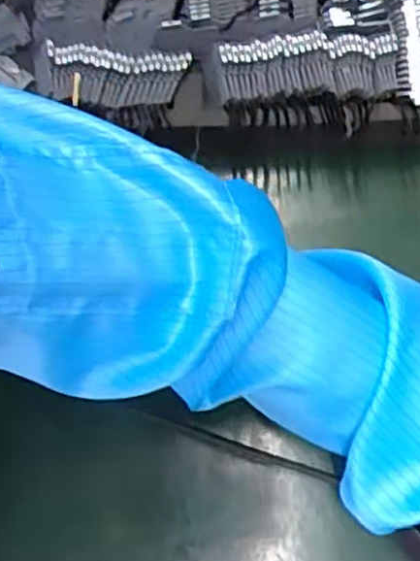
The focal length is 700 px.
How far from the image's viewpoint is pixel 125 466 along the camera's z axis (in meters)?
0.453

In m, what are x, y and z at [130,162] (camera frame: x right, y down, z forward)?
(-0.033, -0.050, 0.292)

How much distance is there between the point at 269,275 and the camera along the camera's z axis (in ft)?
0.999

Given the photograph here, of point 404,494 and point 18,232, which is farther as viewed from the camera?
point 404,494

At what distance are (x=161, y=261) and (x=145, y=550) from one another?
228 mm

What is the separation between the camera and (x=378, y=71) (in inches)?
18.31

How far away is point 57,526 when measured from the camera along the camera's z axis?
0.446 m

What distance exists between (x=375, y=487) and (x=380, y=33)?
0.304 m

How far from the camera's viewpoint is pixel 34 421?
45.7 cm

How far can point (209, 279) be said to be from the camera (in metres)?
0.296

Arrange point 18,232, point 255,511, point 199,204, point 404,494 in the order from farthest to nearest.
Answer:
point 255,511 → point 404,494 → point 199,204 → point 18,232

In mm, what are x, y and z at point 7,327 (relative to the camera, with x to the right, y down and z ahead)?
(-77, 17, 272)

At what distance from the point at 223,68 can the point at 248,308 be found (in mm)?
228

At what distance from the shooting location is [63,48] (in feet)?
1.588

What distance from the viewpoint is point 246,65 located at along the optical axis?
47.2cm

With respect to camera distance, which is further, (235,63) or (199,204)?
(235,63)

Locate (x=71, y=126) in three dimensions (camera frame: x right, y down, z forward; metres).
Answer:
(-0.057, -0.064, 0.288)

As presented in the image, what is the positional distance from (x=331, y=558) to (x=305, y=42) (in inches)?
13.21

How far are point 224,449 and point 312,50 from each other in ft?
0.900

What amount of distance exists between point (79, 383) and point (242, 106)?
0.238m

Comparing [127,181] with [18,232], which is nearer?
[18,232]

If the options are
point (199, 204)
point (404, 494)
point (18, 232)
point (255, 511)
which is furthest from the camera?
point (255, 511)

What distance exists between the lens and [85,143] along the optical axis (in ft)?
0.954
